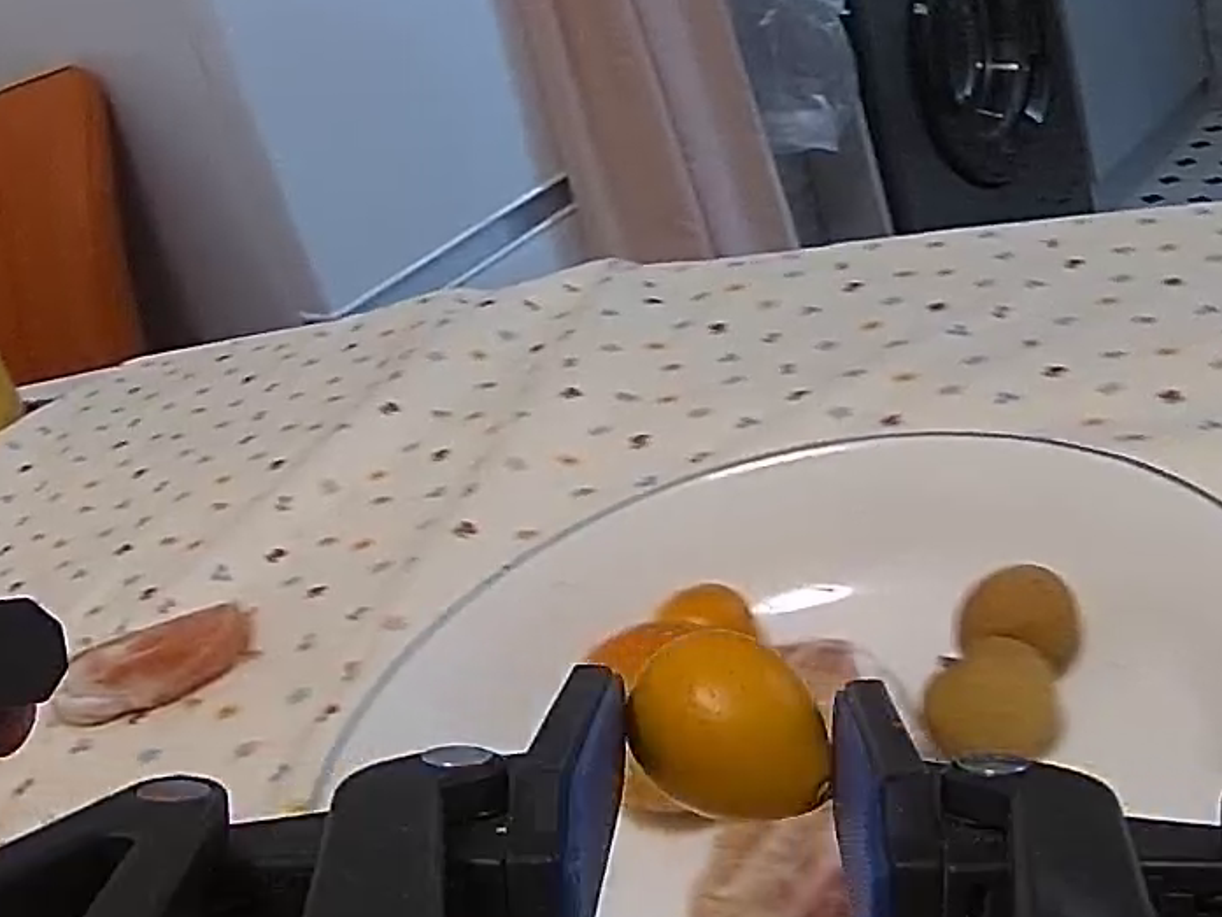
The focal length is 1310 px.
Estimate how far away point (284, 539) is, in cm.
45.1
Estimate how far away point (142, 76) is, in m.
1.12
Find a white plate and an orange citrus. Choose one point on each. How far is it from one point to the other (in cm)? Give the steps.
White plate: at (1193, 532), depth ≈ 26.8 cm
Orange citrus: at (728, 725), depth ≈ 13.1 cm
Gap in the image plane ≈ 9.8 cm
Depth gap = 26.8 - 13.1 = 13.7 cm
Total distance = √(gap in the image plane² + depth gap²) = √(9.8² + 13.7²) = 16.8 cm
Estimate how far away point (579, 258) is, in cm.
137.6
